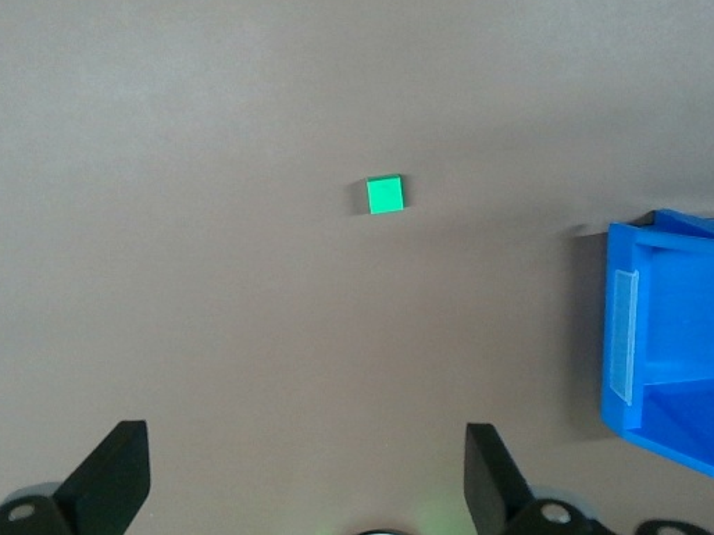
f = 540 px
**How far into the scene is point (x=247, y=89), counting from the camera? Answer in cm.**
57.2 cm

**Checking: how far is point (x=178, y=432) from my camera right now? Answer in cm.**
67.8 cm

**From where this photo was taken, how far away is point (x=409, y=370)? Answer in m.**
0.663 m

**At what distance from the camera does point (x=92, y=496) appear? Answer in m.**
0.118 m

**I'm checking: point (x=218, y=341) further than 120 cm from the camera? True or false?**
false

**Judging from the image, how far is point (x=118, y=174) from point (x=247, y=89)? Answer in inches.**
6.8 in

